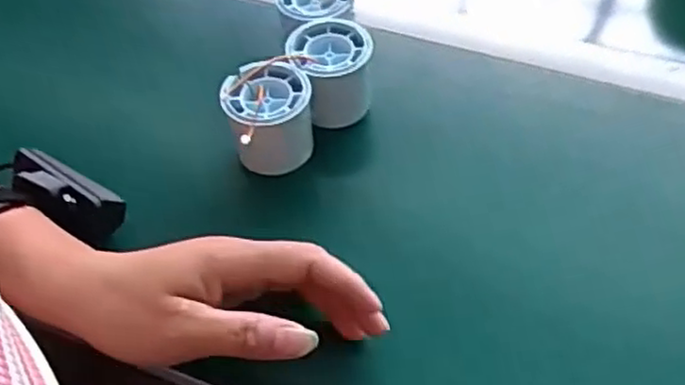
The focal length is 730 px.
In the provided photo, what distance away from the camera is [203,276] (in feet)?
1.144

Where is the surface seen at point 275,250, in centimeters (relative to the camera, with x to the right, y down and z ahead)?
(-3.3, 2.8, 35.9)

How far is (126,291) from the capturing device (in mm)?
345

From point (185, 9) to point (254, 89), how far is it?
0.228 meters

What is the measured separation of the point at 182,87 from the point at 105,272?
39.1 cm

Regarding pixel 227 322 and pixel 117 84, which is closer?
pixel 227 322

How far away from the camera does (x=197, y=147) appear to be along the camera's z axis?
0.765 metres

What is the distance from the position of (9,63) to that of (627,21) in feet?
3.790

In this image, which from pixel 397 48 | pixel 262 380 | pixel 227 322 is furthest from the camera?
pixel 397 48

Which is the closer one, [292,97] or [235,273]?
[235,273]

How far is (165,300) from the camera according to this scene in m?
0.337

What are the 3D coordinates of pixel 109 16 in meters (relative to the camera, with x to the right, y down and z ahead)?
(-0.218, -0.165, 0.687)

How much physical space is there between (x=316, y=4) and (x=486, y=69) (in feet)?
0.441

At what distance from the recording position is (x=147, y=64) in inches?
28.23

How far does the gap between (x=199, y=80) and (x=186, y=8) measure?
0.260 ft

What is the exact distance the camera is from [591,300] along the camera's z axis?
0.583 metres

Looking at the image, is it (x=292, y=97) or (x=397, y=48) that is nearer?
(x=292, y=97)

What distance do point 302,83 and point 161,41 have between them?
283 millimetres

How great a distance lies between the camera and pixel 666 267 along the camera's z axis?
545 millimetres

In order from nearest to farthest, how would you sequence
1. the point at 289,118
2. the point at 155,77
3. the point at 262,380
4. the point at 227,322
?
the point at 227,322, the point at 262,380, the point at 289,118, the point at 155,77

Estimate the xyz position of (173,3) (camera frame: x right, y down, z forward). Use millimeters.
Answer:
(-149, -167, 646)

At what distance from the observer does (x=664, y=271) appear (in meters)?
0.547

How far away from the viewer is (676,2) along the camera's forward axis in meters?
1.319
